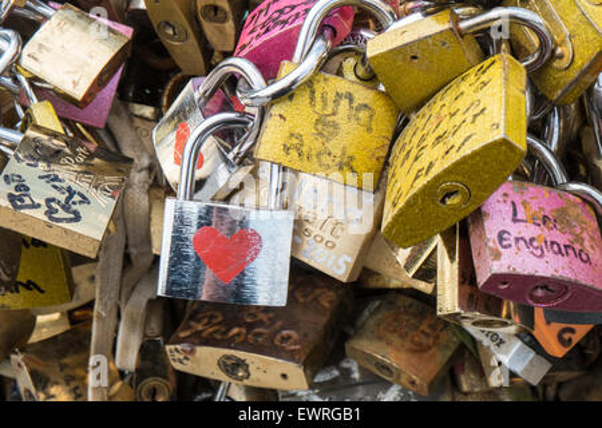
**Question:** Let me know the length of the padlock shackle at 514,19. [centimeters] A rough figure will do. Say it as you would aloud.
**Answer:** Three centimetres

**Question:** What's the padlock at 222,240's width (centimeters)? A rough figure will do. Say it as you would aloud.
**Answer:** Five centimetres

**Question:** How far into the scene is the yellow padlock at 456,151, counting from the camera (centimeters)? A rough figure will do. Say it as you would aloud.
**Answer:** Twenty-five centimetres

